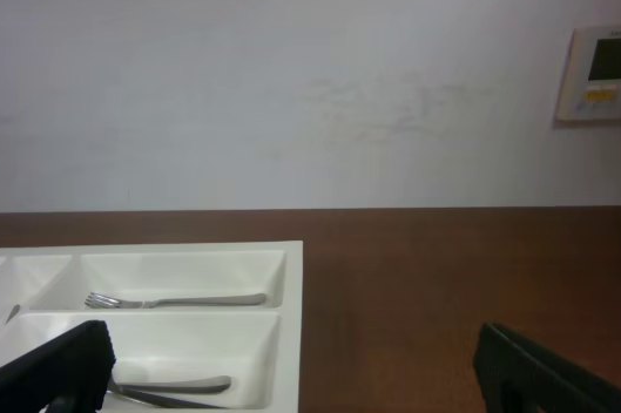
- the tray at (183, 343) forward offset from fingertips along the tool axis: 189 millimeters.
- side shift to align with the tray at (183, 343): 97 millimeters left.
